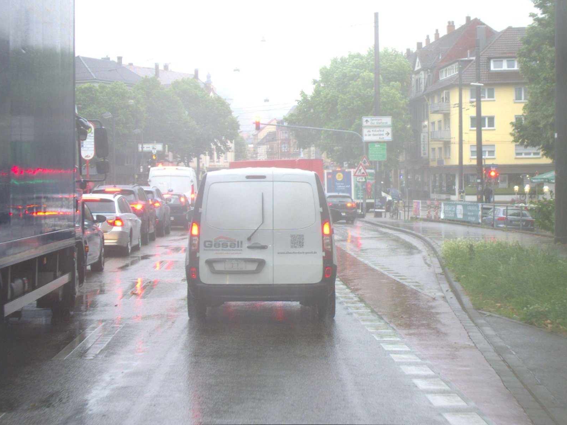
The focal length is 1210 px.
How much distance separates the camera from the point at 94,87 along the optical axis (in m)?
6.76

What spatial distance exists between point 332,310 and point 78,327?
7.22 m

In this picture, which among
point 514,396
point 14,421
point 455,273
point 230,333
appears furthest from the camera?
point 455,273

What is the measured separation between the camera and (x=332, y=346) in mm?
13435

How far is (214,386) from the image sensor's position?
13.4 meters

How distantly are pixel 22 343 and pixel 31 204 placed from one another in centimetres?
77

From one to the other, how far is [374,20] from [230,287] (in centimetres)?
5918

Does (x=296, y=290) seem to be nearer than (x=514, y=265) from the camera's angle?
Yes

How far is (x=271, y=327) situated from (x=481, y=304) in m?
3.53

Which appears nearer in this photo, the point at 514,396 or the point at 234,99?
the point at 514,396

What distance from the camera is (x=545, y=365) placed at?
1054 centimetres

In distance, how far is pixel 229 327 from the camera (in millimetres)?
13454

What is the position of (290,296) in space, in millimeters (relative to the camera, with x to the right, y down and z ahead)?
(80, 927, 13412)

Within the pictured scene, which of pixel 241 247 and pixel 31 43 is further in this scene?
pixel 241 247

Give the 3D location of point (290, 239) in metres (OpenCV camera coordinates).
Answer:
(0.08, 0.29, 13.49)

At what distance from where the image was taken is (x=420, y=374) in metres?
10.3

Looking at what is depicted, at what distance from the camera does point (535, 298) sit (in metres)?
15.2

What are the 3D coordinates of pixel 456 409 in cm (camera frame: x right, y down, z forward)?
(122, 139, 860)

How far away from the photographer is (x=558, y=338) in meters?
12.3

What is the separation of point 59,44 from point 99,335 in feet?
5.37

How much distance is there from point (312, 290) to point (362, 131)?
58809mm

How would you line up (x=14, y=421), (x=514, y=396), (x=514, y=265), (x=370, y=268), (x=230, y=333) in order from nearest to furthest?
(x=14, y=421) < (x=514, y=396) < (x=230, y=333) < (x=514, y=265) < (x=370, y=268)

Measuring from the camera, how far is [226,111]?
44.2 feet
